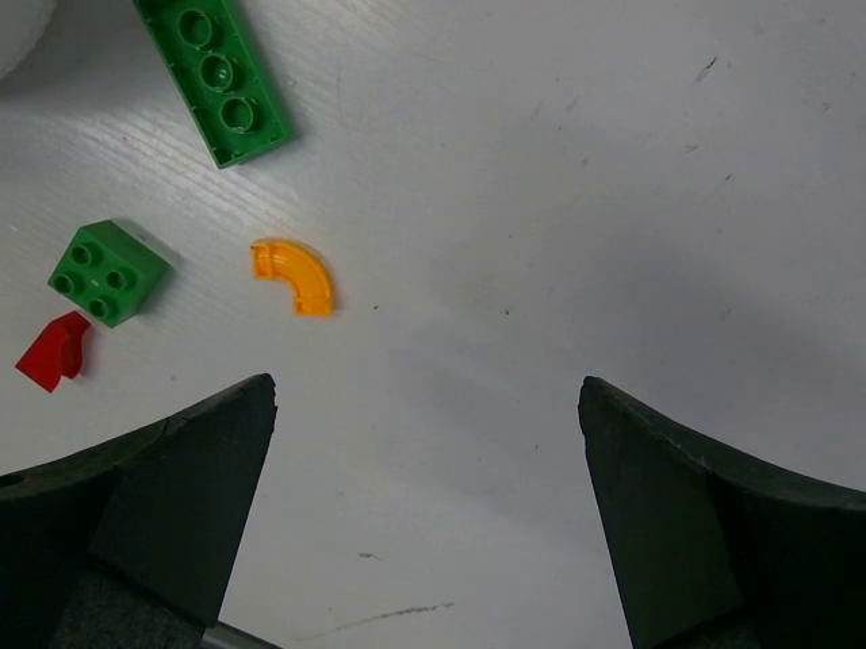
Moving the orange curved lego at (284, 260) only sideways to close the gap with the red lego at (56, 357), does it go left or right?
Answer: left
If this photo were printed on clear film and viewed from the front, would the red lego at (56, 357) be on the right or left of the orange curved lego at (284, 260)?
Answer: left
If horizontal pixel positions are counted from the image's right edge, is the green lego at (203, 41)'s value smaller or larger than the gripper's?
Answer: larger
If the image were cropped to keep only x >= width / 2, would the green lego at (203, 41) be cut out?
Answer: yes
